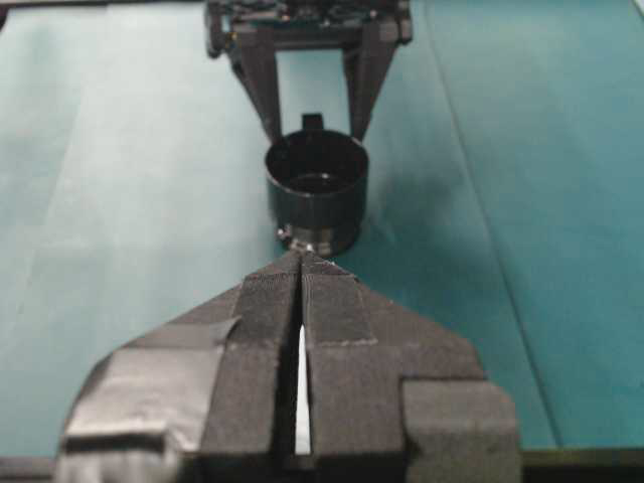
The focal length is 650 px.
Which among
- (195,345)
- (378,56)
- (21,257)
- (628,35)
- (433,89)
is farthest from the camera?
(628,35)

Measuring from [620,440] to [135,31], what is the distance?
60.1 cm

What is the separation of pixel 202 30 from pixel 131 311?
37.9 cm

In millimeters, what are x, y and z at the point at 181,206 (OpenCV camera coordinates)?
(-108, -35, 516)

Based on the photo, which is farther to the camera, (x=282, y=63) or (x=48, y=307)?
(x=282, y=63)

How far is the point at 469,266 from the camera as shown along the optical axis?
47.3cm

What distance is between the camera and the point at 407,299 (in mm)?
453

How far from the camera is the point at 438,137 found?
576 mm

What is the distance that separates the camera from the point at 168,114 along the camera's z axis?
0.601 m

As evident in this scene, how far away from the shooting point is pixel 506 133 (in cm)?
57.9

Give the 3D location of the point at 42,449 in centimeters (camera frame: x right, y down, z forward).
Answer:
(-16.0, 11.5, 37.8)

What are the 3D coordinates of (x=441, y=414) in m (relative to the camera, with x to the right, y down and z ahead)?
(0.014, 0.019, 0.074)

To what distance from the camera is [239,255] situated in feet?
1.579

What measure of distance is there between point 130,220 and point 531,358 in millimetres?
309

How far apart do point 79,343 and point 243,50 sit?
0.216 meters

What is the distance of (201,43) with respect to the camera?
683mm

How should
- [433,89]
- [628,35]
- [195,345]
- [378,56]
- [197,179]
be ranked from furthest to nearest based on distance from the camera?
1. [628,35]
2. [433,89]
3. [197,179]
4. [378,56]
5. [195,345]

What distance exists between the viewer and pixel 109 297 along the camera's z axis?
0.454 m

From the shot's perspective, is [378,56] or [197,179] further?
[197,179]

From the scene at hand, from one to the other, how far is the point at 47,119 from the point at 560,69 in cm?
49.4

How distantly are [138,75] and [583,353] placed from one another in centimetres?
47.7

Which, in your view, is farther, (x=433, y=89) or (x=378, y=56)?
(x=433, y=89)

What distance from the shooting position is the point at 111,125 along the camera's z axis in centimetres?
58.9
